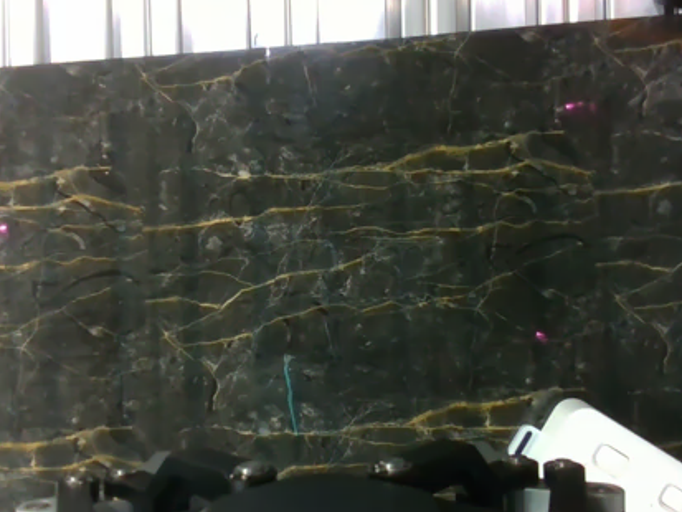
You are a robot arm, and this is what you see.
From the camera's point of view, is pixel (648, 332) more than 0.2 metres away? yes
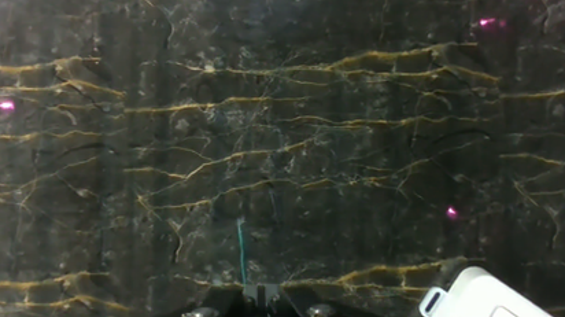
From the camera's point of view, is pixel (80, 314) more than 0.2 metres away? yes
